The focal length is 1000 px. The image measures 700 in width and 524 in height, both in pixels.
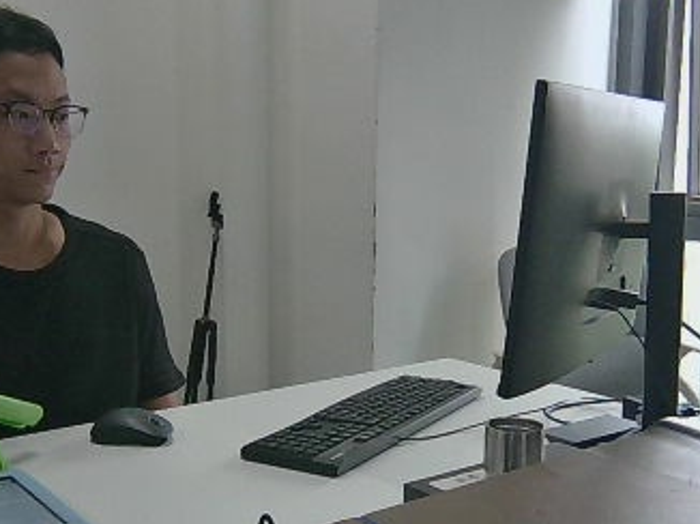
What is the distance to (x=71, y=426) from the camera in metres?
1.396

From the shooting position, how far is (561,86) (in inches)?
39.16

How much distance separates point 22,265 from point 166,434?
13.46 inches

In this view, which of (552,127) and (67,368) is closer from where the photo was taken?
(552,127)

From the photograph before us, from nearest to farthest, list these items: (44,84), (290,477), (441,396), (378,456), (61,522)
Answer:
1. (61,522)
2. (290,477)
3. (378,456)
4. (44,84)
5. (441,396)

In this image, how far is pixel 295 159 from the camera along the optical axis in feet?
8.583

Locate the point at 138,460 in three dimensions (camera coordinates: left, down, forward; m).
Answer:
(0.260, 0.244, 1.213)

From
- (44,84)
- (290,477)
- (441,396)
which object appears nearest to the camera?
(290,477)

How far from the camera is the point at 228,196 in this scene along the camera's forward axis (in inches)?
108.46

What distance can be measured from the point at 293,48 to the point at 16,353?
1426 millimetres

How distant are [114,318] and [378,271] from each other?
105.6 centimetres

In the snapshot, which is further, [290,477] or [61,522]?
[290,477]

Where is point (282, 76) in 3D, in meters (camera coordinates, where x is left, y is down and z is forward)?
(0.176, -0.480, 2.625)

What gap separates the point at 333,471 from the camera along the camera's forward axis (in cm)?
116.2

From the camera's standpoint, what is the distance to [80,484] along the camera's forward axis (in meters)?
1.121

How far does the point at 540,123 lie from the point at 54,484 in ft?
2.175

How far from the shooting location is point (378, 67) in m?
2.388

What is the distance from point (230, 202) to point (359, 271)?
486 mm

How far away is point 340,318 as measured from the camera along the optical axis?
2.531m

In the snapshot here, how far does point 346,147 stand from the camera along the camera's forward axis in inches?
97.52

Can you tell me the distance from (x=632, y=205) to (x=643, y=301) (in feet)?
0.430

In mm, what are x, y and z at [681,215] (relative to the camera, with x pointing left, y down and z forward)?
(-375, -52, 1138)
